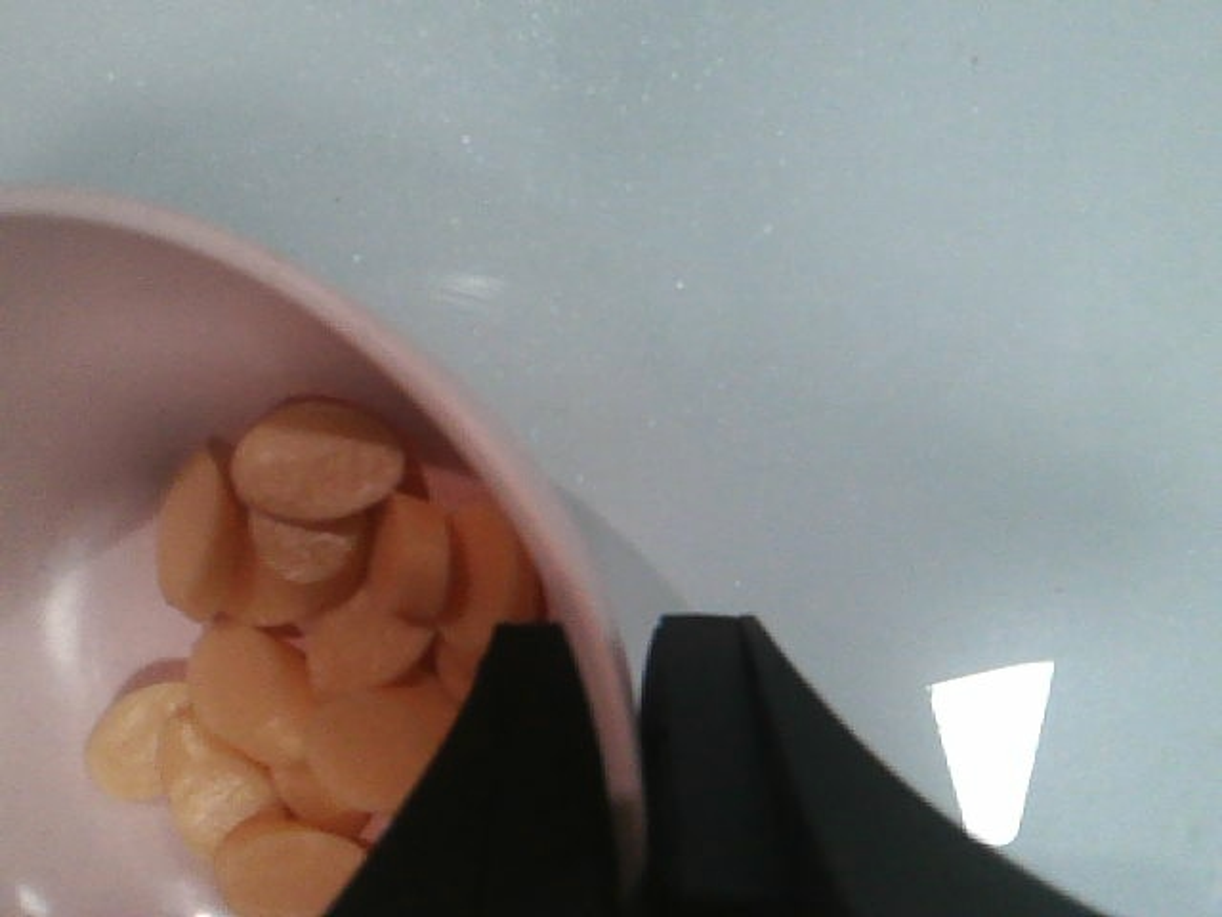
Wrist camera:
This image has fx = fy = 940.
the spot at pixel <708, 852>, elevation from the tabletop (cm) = 7.2
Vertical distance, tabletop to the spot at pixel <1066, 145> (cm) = 0.0
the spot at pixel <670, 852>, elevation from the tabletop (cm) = 7.2
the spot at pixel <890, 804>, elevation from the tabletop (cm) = 7.1
